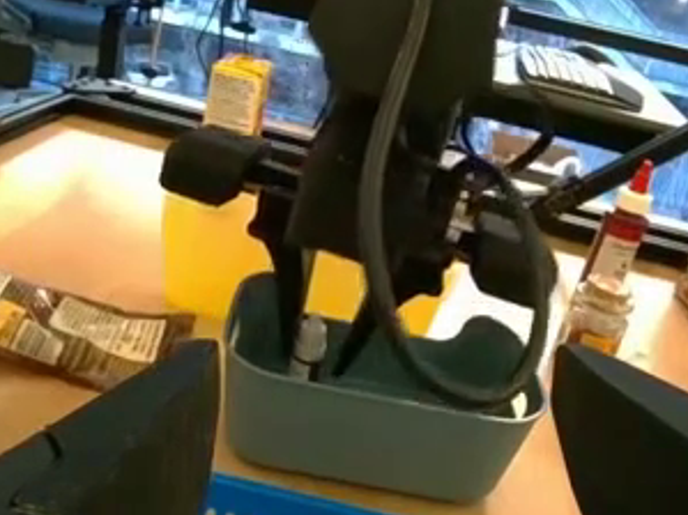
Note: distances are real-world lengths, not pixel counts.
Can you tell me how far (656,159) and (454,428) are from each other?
1.602 feet

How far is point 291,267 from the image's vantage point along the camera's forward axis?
0.36 m

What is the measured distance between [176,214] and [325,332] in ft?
0.40

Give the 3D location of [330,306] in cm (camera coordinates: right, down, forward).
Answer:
(-0.9, 3.0, 45.8)

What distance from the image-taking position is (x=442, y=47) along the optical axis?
0.25m

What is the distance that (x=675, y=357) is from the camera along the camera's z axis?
57.0cm

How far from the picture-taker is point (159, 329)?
440 millimetres

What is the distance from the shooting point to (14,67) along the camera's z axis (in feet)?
10.43

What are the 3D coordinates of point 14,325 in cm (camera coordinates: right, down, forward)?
(-17.0, 3.5, 37.8)

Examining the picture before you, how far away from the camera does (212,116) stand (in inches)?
23.04

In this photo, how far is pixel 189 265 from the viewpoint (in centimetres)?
45.5

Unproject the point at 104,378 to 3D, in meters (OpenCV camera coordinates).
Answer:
(-0.127, 0.064, 0.391)

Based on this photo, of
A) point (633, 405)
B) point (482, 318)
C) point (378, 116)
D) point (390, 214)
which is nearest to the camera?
point (633, 405)

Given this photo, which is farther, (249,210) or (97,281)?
(97,281)

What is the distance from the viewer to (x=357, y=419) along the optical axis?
1.095 ft

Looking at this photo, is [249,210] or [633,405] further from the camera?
[249,210]

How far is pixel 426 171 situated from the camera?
0.28 m

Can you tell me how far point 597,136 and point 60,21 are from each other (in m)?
1.97

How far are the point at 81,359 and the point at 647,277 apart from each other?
0.54m

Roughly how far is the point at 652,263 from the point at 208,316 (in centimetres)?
49.2

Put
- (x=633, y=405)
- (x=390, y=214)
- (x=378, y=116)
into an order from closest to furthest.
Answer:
(x=633, y=405) < (x=378, y=116) < (x=390, y=214)

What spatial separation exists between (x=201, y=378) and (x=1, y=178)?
0.57 metres

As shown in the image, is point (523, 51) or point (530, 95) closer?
point (530, 95)
